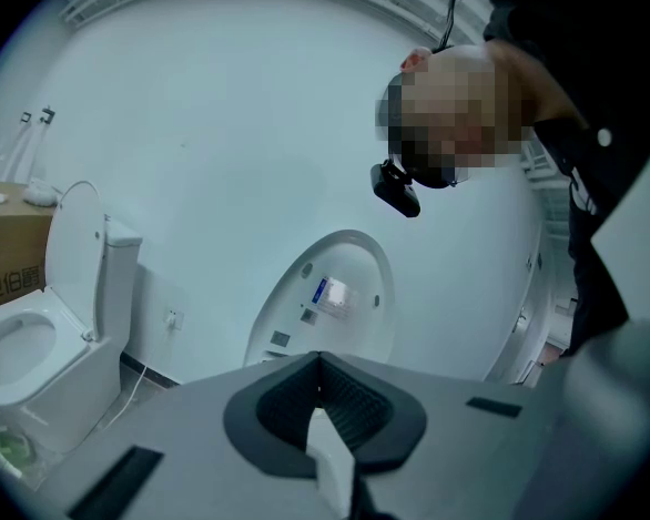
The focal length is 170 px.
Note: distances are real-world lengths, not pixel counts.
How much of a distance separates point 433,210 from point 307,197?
521 mm

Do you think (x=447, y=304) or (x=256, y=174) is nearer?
(x=256, y=174)

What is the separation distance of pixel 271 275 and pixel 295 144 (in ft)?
1.45

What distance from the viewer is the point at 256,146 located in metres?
0.46

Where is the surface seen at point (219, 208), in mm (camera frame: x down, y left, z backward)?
(-166, 333, -462)

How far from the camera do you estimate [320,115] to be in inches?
19.37

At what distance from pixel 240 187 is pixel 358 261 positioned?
17.66 inches

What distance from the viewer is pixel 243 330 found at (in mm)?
520

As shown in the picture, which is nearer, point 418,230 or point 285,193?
point 285,193

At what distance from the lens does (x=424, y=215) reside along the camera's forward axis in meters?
0.62

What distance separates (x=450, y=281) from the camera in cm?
67.5

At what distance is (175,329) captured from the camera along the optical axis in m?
0.47

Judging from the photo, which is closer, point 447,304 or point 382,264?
point 382,264

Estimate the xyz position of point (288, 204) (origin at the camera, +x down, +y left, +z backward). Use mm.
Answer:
(-176, 112, -507)

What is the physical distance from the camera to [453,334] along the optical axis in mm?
691

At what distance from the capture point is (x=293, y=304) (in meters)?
0.47

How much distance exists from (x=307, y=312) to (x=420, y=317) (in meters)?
0.47

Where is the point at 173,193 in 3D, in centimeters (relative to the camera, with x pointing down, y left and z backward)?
(-23.3, 50.2, -41.8)

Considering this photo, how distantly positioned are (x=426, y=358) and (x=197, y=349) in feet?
3.23

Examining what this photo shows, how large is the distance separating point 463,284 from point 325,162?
84.0 centimetres

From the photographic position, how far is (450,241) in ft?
2.19
